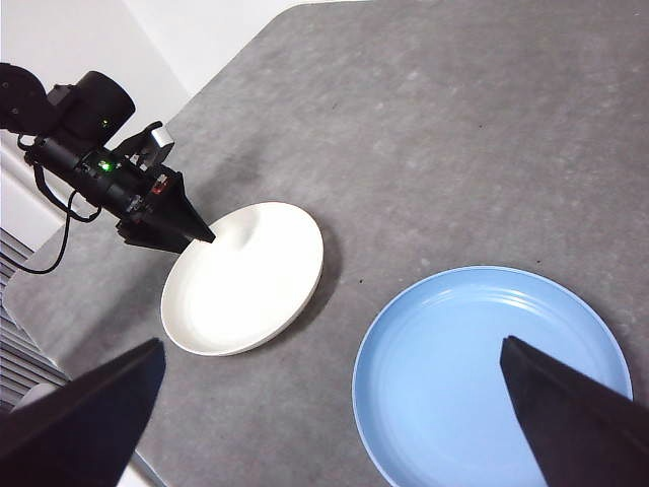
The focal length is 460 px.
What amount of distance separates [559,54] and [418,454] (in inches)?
19.18

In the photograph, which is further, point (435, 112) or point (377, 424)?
point (435, 112)

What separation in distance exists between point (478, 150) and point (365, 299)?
8.45 inches

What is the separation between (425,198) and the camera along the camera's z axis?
501 mm

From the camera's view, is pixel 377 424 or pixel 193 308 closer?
pixel 377 424

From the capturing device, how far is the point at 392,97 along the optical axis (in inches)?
24.69

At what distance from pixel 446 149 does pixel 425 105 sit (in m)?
0.09

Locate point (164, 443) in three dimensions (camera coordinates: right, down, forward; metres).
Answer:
(-0.161, 0.194, 0.442)

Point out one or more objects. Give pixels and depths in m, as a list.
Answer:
- white plate [244,285]: 0.516 m
- blue plate [492,376]: 0.361 m

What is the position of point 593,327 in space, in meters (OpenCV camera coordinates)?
(0.194, 0.063, 0.342)

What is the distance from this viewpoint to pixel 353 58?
72.6 cm

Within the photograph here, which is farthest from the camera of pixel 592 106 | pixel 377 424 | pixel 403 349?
pixel 592 106

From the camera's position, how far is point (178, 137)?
30.88 inches

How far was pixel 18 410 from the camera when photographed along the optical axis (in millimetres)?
86

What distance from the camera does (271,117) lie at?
713 millimetres

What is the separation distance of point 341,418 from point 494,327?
151mm

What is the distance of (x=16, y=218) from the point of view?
1150mm

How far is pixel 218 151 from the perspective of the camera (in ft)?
2.34
